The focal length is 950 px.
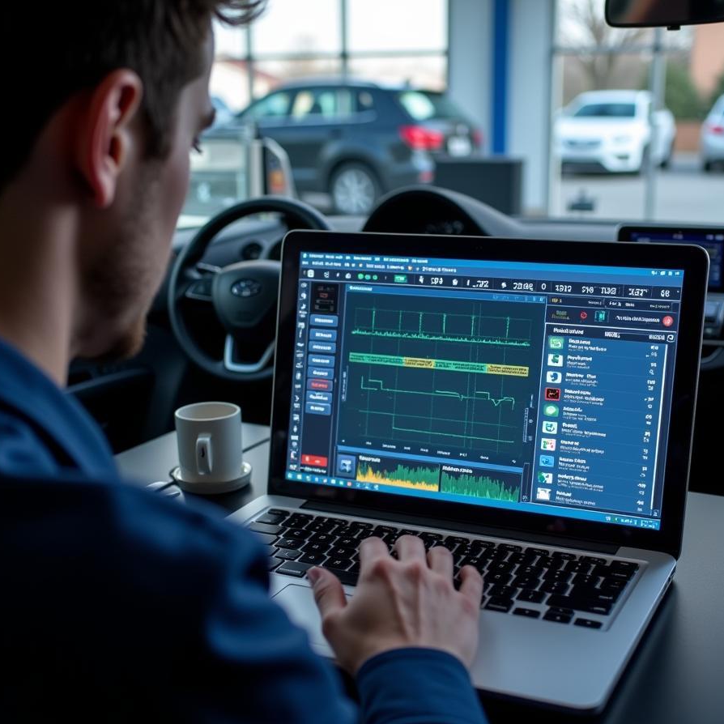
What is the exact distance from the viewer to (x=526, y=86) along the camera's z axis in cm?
998

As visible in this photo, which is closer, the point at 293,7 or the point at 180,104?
the point at 180,104

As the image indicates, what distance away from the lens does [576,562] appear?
1.02 meters

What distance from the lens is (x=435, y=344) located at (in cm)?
115

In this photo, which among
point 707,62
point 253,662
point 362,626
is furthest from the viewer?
point 707,62

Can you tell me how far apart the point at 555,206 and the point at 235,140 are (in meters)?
7.23

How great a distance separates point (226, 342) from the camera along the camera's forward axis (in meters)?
1.83

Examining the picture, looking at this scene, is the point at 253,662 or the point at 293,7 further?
the point at 293,7

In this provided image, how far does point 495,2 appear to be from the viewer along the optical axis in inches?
384

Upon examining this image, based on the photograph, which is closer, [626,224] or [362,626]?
[362,626]

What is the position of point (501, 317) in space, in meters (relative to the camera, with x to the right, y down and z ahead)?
(0.16, -0.05, 1.12)

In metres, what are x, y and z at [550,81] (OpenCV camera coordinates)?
(1.94, -2.90, 9.88)

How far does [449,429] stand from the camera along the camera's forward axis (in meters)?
1.14

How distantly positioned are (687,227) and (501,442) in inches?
32.5

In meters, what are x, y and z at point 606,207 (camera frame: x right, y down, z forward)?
(2.56, -1.61, 10.01)

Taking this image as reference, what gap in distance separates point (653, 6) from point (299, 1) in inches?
375

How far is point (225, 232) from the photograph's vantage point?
236 centimetres

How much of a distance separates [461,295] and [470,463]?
0.66 ft

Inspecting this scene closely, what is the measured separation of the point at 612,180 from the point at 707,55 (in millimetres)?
1599

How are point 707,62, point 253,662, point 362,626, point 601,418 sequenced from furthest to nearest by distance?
point 707,62 → point 601,418 → point 362,626 → point 253,662

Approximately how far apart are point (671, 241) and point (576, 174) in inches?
369

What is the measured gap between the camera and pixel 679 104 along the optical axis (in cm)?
984

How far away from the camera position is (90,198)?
624mm
